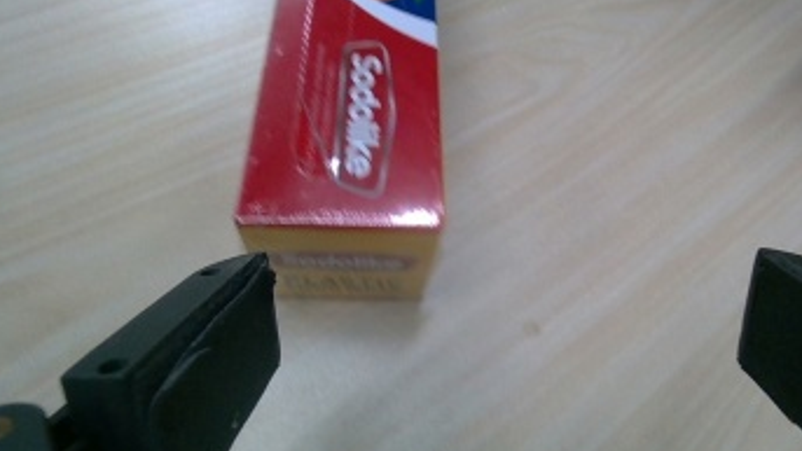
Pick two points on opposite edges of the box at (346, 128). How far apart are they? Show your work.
Physical span ≈ 4.9 cm
Opposite edges: (253, 128), (438, 128)
Span in the image = 438 - 253 = 185 px
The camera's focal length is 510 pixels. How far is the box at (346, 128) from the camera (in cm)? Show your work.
Distance from the camera = focal length * physical span / span in the image = 510 * 4.9 / 185 = 13.5 cm
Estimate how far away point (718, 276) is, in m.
0.20
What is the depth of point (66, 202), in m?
0.17
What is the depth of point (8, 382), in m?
0.14
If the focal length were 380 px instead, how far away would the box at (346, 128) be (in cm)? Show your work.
Distance from the camera = focal length * physical span / span in the image = 380 * 4.9 / 185 = 10.1 cm
